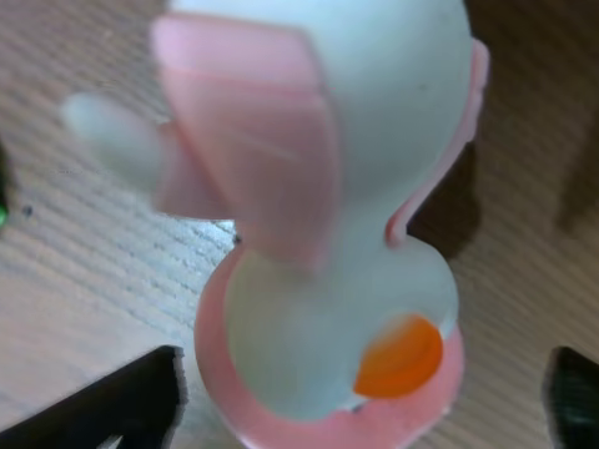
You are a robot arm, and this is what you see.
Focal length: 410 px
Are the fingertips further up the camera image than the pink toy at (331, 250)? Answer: no
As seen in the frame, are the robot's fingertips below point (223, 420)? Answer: no
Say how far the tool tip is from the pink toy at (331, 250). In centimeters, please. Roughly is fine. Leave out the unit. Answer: 4
